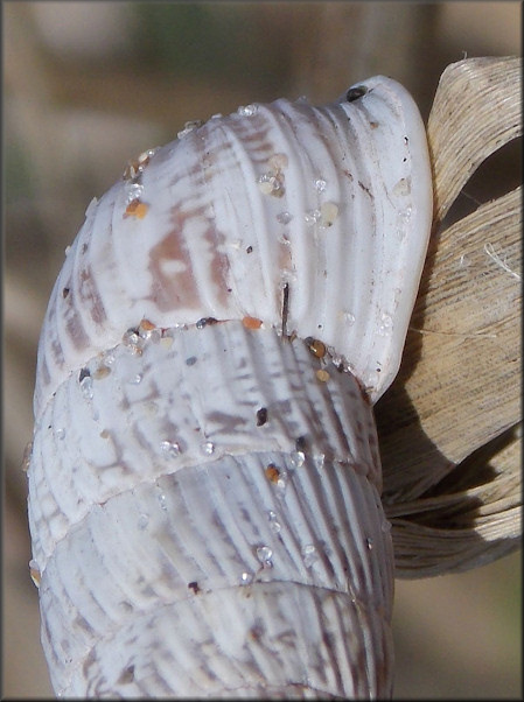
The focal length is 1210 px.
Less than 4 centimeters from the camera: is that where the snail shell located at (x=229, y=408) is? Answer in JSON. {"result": true}
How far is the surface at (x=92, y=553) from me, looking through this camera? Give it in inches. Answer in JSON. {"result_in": 1}
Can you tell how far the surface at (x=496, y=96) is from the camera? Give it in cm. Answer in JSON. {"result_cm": 3}
